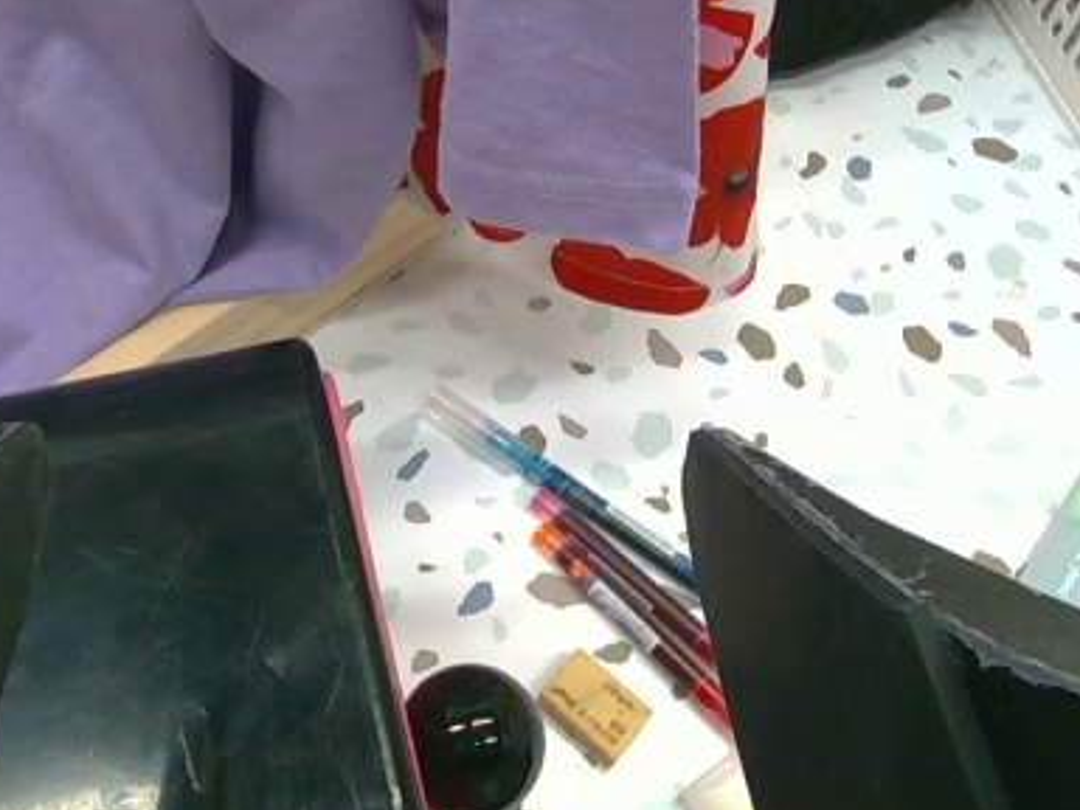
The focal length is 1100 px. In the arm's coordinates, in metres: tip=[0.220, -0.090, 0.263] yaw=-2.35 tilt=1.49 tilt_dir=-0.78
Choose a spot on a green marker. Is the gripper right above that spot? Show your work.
Green marker: at (1072, 558)
Where the gripper would land: (380, 632)
Error right in the image ~ 0.247 m
Error up in the image ~ 0.085 m
Image right, in the arm's axes = (cos(yaw), sin(yaw)) = (cos(-2.35), sin(-2.35)) = (-0.703, -0.711)
Image up, in the arm's axes = (-sin(yaw), cos(yaw)) = (0.711, -0.703)
Move = error right * image right + error up * image up = 0.247 * (-0.703, -0.711) + 0.085 * (0.711, -0.703) = (-0.113, -0.235) m
New position = tip + move = (0.220, -0.090) + (-0.113, -0.235) = (0.107, -0.325) m
Length of the move = sqrt((-0.113)**2 + (-0.235)**2) = 0.261 m
Lined up (within 0.02 m)? 0.261 >= 0.02, so no
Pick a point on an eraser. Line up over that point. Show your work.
Eraser: at (586, 698)
Where the gripper would land: (380, 632)
Error right in the image ~ 0.062 m
Error up in the image ~ 0.036 m (measured parallel to the ground, though from here the point appears below the landing spot)
Image right, in the arm's axes = (cos(yaw), sin(yaw)) = (cos(-2.35), sin(-2.35)) = (-0.703, -0.711)
Image up, in the arm's axes = (-sin(yaw), cos(yaw)) = (0.711, -0.703)
Move = error right * image right + error up * image up = 0.062 * (-0.703, -0.711) + 0.036 * (0.711, -0.703) = (-0.018, -0.069) m
New position = tip + move = (0.220, -0.090) + (-0.018, -0.069) = (0.202, -0.159) m
Length of the move = sqrt((-0.018)**2 + (-0.069)**2) = 0.071 m
Lined up to begin with (within 0.02 m)? 0.071 >= 0.02, so no
